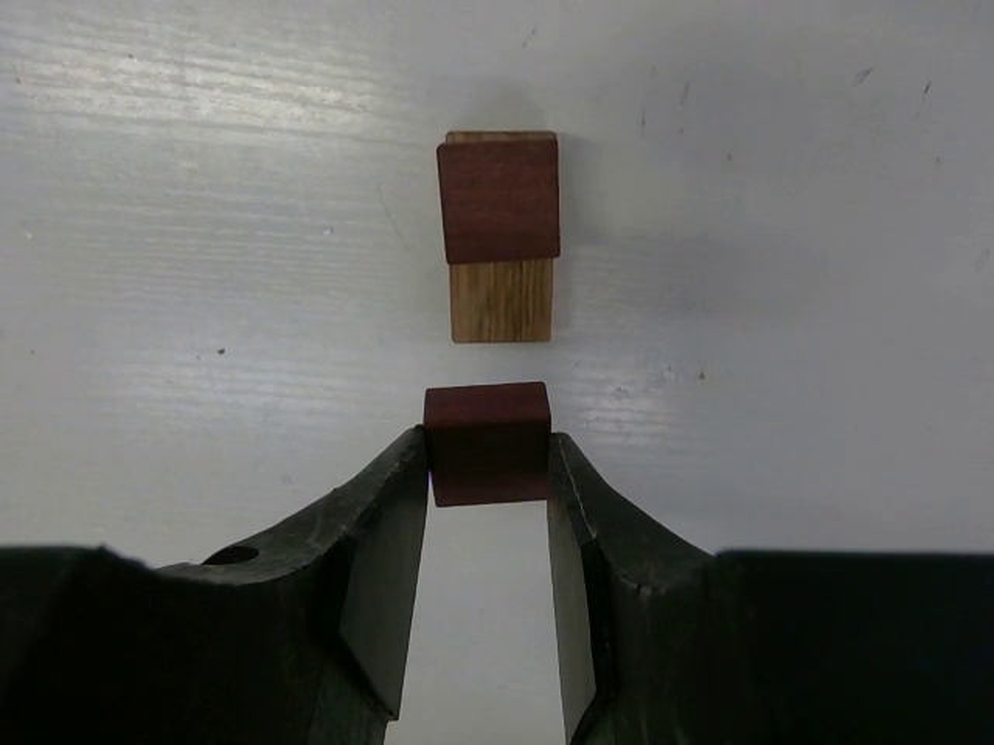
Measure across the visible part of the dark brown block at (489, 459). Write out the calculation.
Real size: about 2.9 cm
Edges: (485, 385), (492, 501)
Apparent size = sqrt((492 - 485)^2 + (501 - 385)^2) = 116 px
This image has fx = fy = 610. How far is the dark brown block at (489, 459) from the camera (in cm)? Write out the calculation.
Depth = focal length * real size / apparent size = 610 * 2.9 / 116 = 15.2 cm
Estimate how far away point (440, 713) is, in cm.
26.1
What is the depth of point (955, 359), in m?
0.21
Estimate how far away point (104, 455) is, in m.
0.21
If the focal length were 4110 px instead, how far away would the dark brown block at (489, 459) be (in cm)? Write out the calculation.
Depth = focal length * real size / apparent size = 4110 * 2.9 / 116 = 102.8 cm
